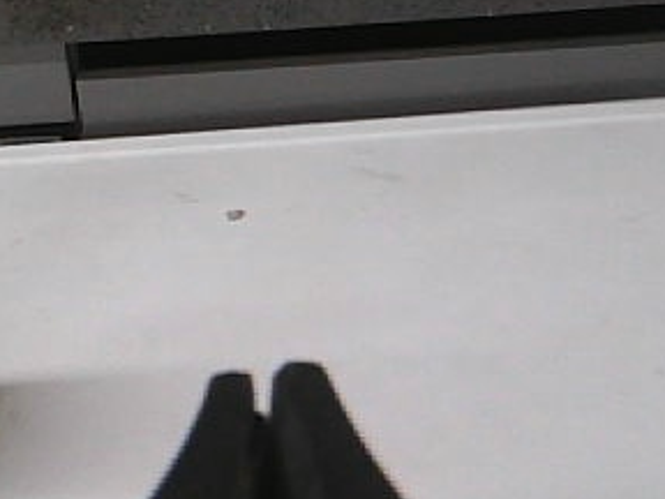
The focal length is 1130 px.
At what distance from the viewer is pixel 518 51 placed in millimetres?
603

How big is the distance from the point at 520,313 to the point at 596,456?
82mm

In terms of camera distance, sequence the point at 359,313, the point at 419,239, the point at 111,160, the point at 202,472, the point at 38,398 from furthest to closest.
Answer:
the point at 111,160 > the point at 419,239 > the point at 359,313 > the point at 38,398 > the point at 202,472

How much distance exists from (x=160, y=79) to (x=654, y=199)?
10.05 inches

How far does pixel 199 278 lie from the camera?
48.2 centimetres

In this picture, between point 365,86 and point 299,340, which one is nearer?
point 299,340

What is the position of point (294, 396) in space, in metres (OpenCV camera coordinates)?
(-0.004, 0.014, 0.107)

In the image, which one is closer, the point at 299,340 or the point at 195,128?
the point at 299,340

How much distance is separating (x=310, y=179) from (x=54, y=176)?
0.130m

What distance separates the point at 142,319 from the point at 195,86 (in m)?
0.181

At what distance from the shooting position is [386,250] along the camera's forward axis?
19.49 inches

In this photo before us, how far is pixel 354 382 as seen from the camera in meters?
0.420

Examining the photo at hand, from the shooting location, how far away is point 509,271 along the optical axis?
478mm

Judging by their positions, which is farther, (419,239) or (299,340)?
(419,239)

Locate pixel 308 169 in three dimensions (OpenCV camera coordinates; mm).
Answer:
(-12, -39, 561)

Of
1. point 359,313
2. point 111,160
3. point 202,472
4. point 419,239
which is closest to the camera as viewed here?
point 202,472

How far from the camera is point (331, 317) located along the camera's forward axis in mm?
455

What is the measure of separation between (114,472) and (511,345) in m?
0.154

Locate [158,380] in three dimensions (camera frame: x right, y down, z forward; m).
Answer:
(-0.065, 0.048, 0.424)

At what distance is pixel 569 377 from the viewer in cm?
41.8

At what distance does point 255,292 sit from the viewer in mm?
471

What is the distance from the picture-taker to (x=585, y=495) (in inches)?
14.53

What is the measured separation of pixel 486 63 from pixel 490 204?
110mm
